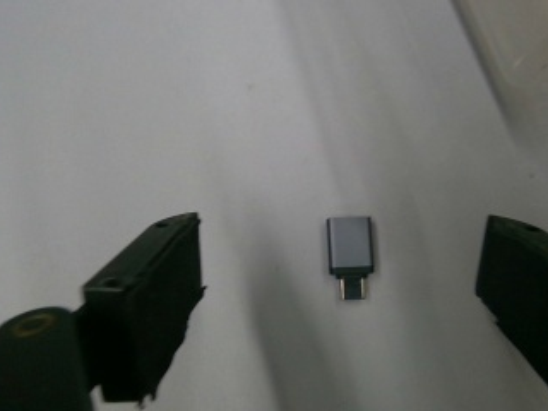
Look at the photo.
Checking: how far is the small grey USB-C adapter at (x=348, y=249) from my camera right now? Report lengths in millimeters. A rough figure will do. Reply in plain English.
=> That's 118mm.
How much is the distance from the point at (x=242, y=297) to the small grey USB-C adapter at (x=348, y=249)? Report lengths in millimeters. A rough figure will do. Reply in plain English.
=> ~39mm
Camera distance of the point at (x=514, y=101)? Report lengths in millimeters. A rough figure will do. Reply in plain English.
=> Its depth is about 126mm.
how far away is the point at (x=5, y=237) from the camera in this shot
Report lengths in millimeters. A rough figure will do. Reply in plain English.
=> About 138mm.
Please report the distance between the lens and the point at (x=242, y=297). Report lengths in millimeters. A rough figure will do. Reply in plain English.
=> 125mm from the camera.
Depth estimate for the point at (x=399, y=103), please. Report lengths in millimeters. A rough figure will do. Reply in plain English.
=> It's 131mm away.
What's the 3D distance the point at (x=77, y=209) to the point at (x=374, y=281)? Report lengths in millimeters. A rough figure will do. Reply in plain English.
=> Around 106mm.
